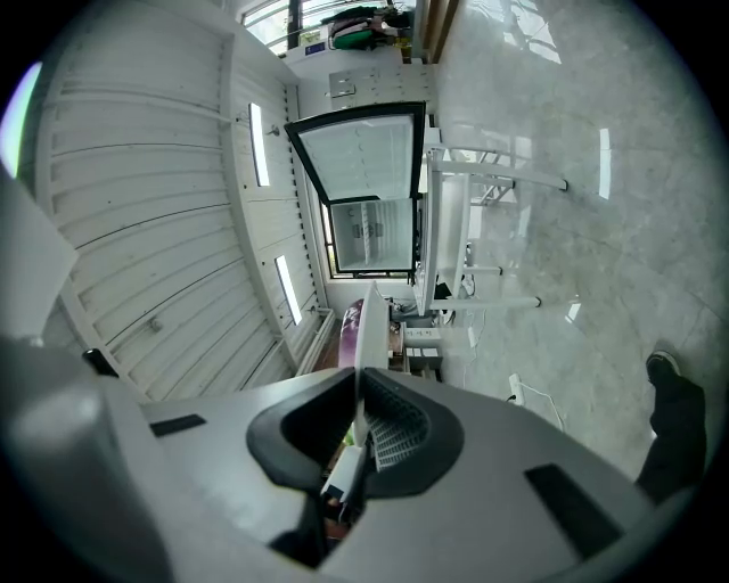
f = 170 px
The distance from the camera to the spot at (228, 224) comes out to 1.82 meters.
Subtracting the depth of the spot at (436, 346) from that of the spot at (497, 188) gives -1.93 meters.
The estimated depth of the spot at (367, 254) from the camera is 1.04 meters.
